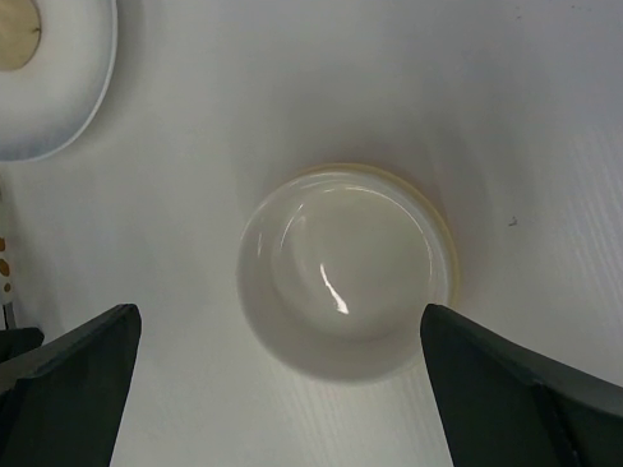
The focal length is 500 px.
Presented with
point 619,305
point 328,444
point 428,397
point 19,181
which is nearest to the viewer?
point 619,305

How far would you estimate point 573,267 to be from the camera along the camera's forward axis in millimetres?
267

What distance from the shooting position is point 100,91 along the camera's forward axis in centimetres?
30.6

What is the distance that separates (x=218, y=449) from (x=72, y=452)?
0.27 metres

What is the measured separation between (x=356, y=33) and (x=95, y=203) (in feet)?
0.69

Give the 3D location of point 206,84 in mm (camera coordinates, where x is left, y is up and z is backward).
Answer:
(67, 94, -315)

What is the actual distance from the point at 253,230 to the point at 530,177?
0.15 meters

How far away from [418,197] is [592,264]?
9.6 cm

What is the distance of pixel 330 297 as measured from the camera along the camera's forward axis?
0.995 feet

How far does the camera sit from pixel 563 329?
0.892 ft

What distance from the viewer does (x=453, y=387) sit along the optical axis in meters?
0.12

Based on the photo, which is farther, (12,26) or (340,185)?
(12,26)

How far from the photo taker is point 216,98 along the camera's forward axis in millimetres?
314

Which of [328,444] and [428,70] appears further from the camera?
[328,444]

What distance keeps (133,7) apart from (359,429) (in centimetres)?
30.8

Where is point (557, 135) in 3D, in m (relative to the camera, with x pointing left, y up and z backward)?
(-0.125, 0.050, -0.263)

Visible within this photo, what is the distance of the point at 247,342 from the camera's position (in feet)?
1.07

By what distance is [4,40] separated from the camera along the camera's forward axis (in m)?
0.33

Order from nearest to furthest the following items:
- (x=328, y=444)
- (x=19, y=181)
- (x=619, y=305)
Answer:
(x=619, y=305)
(x=328, y=444)
(x=19, y=181)

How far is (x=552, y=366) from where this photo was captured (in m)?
0.10

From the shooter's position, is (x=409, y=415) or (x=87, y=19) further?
(x=87, y=19)

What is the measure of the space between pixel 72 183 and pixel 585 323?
0.34 meters

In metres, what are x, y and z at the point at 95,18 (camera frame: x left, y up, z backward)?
(0.142, 0.141, -0.324)
